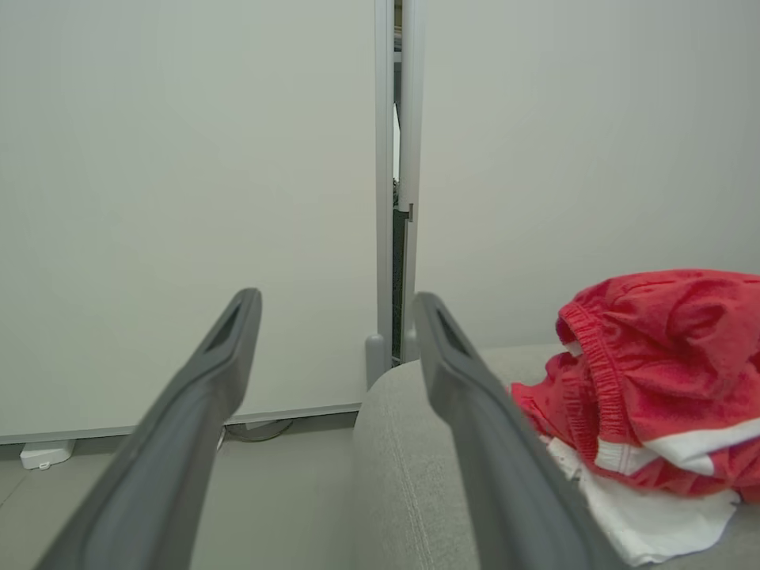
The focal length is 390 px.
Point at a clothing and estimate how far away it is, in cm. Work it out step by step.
Location: (676, 372)
Edges: (662, 271), (662, 489)
Apparent size = 489 - 271 = 218 px
True size ≈ 14.2 cm
Depth = focal length · true size / apparent size = 390 · 14.2 / 218 = 25.4 cm
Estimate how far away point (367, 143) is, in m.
0.661
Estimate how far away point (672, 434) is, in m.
0.220
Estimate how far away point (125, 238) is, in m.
0.676
